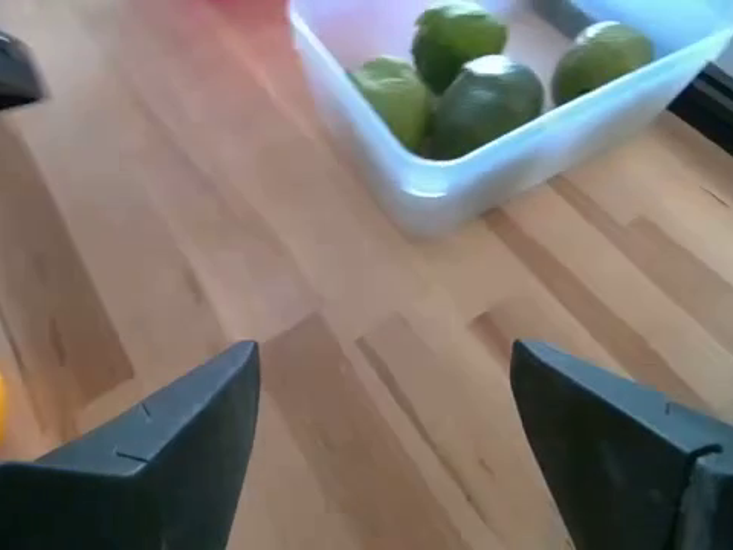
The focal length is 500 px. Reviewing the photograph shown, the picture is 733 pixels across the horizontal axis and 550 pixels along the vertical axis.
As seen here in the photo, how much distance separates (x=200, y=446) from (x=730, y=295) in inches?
10.14

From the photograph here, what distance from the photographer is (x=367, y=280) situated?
9.37 inches

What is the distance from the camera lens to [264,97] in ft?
0.962

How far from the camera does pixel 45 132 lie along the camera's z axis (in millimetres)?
278

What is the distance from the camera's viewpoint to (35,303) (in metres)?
0.228

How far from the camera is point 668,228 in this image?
0.837 ft

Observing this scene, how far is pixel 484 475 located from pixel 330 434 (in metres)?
0.064

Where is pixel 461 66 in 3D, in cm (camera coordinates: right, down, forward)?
(5.0, -11.0, 26.4)

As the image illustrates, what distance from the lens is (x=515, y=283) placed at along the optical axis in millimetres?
239

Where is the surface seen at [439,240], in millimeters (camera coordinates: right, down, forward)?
(36, -17, 249)

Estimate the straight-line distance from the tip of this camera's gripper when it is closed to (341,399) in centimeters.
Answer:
10.9

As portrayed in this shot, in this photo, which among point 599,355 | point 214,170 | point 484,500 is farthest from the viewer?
point 214,170

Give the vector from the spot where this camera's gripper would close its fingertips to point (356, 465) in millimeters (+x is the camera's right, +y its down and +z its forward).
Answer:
(-11, 58, 90)

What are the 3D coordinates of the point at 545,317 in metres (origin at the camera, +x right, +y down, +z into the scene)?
(0.082, 0.019, 0.231)

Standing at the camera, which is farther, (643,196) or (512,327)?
(643,196)

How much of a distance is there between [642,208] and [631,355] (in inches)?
3.25

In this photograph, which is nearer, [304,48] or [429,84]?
[304,48]

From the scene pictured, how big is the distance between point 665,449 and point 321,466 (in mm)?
156

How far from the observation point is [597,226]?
0.255 metres

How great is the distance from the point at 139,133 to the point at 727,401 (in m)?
0.320

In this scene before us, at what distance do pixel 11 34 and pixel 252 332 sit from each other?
277 mm

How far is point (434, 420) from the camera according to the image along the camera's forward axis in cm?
20.8

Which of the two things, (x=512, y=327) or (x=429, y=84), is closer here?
(x=512, y=327)

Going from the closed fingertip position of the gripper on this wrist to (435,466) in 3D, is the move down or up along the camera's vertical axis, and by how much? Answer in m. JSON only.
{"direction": "down", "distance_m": 0.058}

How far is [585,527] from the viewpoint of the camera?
0.081 m

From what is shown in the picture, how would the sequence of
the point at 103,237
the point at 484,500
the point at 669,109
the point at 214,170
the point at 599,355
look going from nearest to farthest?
the point at 484,500
the point at 599,355
the point at 103,237
the point at 214,170
the point at 669,109

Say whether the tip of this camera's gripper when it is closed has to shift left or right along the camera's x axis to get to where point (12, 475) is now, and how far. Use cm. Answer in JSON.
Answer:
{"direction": "left", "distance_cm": 3.3}
